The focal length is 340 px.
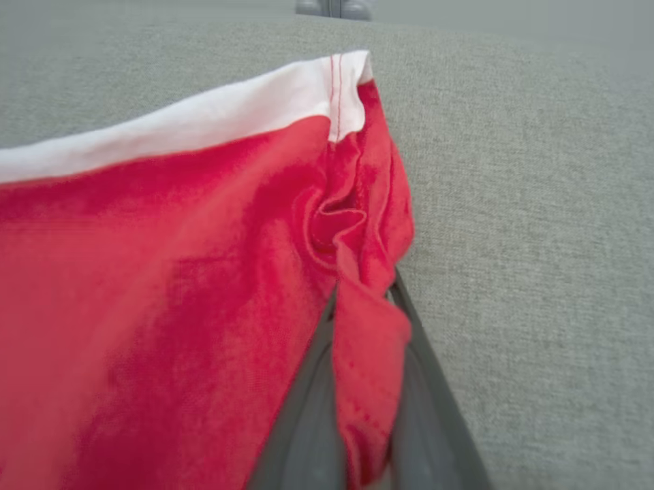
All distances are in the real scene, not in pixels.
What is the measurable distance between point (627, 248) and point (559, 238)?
27 millimetres

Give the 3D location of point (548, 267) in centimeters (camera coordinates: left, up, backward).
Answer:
(-8.2, -0.9, -11.8)

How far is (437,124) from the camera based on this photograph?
0.507ft

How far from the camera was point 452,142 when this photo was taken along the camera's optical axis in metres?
0.15

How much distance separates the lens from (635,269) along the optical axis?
0.379ft

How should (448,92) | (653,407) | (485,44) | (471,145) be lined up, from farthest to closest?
(485,44) → (448,92) → (471,145) → (653,407)

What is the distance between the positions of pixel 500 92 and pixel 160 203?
169 millimetres

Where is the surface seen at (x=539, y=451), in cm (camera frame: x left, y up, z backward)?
(-6.3, -6.1, -9.3)

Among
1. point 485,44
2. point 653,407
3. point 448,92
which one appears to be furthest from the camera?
point 485,44

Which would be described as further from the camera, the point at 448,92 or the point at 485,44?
the point at 485,44

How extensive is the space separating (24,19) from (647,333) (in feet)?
1.29

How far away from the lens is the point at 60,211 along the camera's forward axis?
12.7 cm

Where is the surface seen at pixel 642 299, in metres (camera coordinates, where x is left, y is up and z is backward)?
(-0.115, -0.020, -0.110)

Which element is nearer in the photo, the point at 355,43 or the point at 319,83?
the point at 319,83

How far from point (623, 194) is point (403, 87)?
0.372 ft

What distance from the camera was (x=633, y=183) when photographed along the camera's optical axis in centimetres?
13.4

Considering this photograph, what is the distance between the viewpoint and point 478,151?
0.478ft

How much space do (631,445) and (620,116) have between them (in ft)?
0.51

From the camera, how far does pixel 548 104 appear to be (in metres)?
0.16

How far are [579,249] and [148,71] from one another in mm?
226

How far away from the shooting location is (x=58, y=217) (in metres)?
0.13

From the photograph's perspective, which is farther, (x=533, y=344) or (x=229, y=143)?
(x=229, y=143)

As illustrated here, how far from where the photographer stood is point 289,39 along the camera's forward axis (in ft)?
0.66
